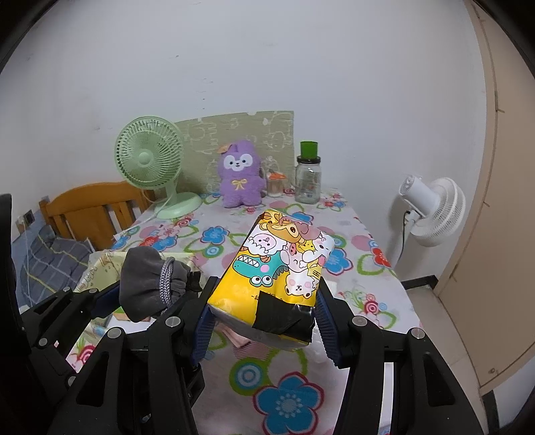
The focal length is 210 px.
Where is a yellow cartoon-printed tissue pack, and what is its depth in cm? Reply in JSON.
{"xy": [281, 271], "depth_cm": 10.2}
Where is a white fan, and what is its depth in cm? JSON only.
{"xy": [434, 210], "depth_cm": 57.4}
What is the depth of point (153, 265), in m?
0.131
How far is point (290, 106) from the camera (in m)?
0.612
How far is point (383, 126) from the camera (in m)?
0.627
